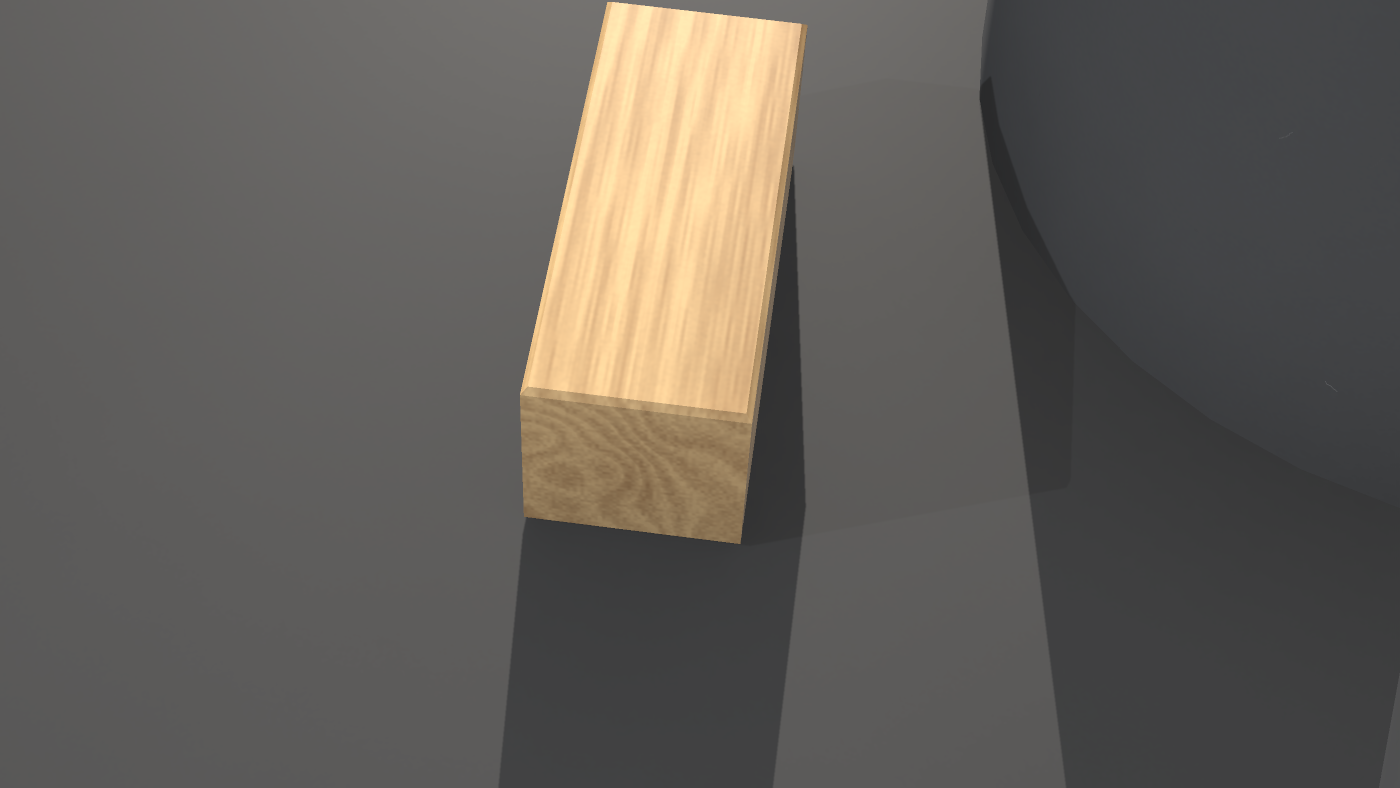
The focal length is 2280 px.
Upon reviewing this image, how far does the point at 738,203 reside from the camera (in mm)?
308

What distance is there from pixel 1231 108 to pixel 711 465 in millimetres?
79

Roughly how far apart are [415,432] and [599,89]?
55 mm

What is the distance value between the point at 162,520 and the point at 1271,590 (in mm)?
149

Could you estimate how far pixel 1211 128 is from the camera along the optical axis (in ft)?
0.951

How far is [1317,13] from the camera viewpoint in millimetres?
265

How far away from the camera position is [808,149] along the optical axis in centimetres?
35.4

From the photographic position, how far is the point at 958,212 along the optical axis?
0.347 m

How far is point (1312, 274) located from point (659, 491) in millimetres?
89

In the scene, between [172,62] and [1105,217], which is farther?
[172,62]

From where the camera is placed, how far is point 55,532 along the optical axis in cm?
30.4

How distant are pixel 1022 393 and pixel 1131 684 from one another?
49 mm

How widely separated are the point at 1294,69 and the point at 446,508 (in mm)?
124

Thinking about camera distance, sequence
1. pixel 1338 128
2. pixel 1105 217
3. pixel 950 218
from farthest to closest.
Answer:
pixel 950 218 > pixel 1105 217 > pixel 1338 128

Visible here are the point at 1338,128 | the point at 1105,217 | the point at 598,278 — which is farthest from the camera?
the point at 1105,217

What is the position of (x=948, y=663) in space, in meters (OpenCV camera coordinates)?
(0.032, 0.035, 0.297)

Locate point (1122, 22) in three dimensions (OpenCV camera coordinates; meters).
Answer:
(0.055, -0.048, 0.296)

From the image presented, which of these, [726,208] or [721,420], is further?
[726,208]

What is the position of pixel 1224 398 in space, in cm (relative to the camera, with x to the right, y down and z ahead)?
(7.3, 0.1, 31.9)

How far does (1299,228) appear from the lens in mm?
289

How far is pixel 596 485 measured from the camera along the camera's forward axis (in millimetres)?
300

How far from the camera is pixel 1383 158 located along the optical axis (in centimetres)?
27.3
